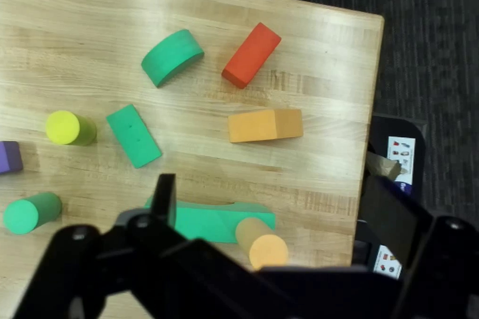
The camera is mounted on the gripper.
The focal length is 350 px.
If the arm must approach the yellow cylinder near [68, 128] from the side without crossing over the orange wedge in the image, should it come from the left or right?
Left.

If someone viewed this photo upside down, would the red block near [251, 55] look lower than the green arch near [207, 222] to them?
Yes.

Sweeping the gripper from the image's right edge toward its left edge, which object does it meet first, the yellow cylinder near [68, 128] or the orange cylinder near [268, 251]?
The orange cylinder.

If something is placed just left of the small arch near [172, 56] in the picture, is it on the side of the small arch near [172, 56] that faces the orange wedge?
No.

